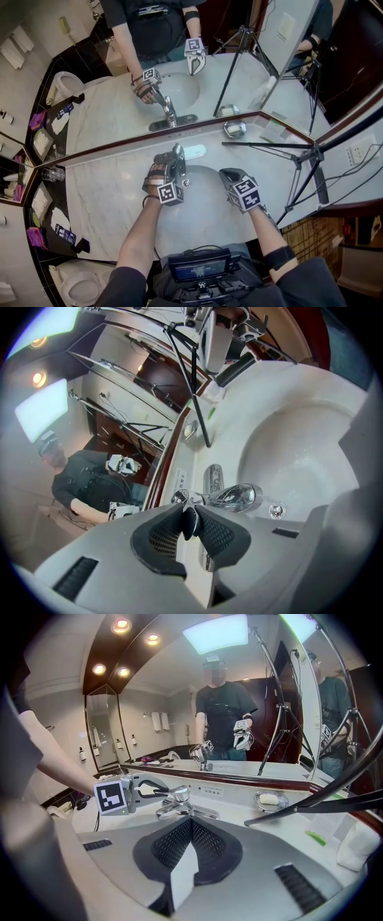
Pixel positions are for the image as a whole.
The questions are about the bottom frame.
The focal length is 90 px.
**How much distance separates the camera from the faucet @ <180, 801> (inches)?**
11.8

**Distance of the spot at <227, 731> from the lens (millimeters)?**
754

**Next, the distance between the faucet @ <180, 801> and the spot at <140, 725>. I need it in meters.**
1.605

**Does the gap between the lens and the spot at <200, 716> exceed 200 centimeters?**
no

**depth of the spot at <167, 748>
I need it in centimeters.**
193.7

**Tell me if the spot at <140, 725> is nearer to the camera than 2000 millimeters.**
yes

